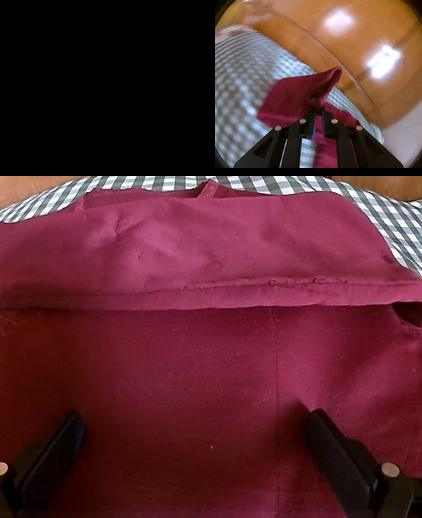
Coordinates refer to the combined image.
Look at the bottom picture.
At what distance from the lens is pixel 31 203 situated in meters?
0.299

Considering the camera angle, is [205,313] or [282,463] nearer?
[282,463]

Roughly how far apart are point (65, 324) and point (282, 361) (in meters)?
0.123

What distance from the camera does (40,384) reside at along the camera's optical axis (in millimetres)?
119

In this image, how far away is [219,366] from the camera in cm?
12.7

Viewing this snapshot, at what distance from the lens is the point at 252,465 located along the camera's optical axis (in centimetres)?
9.9

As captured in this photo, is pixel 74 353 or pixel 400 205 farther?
pixel 400 205

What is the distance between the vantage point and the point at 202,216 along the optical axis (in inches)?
6.96

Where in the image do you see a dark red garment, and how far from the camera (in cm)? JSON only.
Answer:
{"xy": [194, 388], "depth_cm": 12.0}

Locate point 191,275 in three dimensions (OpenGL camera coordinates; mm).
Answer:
(-11, 40, -147)

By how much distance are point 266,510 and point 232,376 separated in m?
0.062

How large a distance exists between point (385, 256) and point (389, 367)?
0.296 feet

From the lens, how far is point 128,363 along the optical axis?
0.127 meters

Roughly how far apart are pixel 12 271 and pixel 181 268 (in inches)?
5.30

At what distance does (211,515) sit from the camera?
87mm

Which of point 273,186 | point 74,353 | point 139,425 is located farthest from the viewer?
point 273,186

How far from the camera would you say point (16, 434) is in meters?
0.102

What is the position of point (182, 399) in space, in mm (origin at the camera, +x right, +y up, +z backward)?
(-12, -23, -117)
